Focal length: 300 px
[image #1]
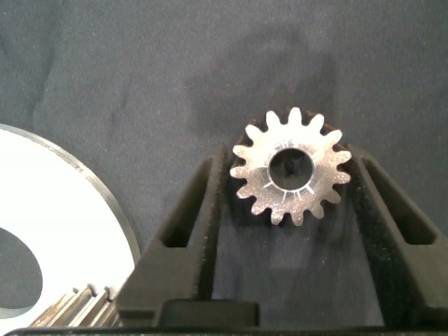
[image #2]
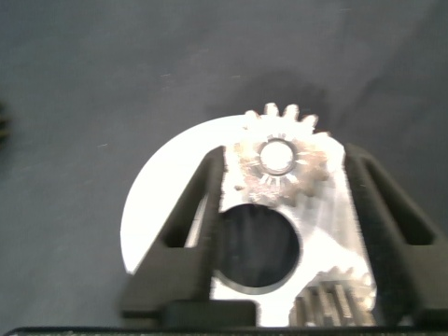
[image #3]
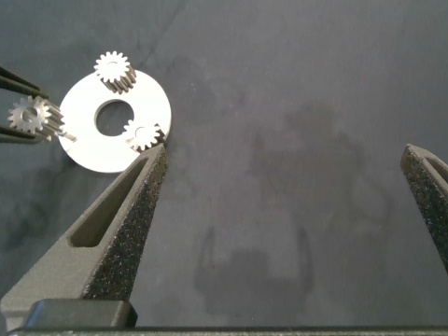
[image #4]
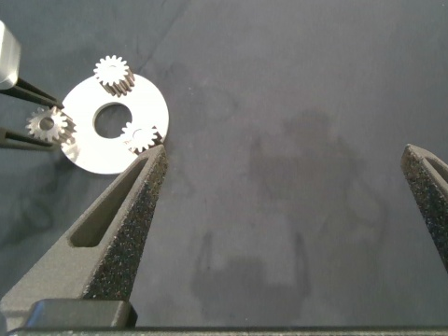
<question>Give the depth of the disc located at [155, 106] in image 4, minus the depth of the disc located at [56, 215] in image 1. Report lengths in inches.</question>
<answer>10 inches.</answer>
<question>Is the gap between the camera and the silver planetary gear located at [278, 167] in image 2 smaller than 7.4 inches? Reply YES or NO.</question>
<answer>YES.</answer>
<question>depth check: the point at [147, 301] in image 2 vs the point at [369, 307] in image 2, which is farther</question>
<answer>The point at [369, 307] in image 2.</answer>
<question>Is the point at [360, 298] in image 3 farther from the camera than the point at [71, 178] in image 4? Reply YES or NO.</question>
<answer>NO.</answer>
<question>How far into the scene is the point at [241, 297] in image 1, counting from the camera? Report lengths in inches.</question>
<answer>About 6 inches.</answer>
